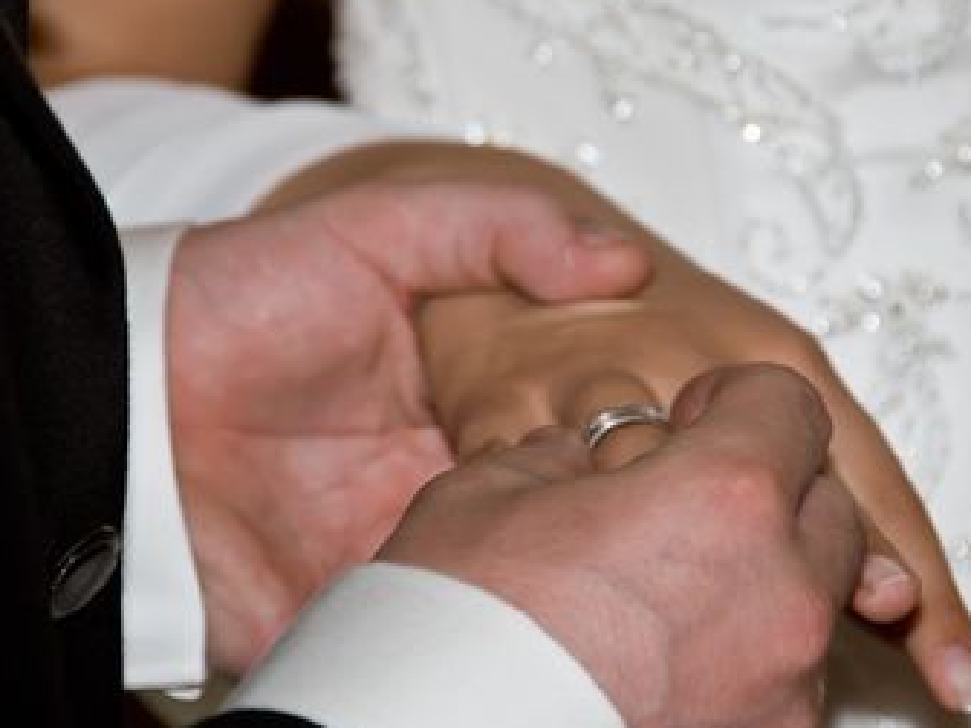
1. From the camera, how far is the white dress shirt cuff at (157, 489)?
81.1 cm
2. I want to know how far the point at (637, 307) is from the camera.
77.8 cm
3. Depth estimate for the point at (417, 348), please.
81.9 cm
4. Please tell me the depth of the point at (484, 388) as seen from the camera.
77.7 cm
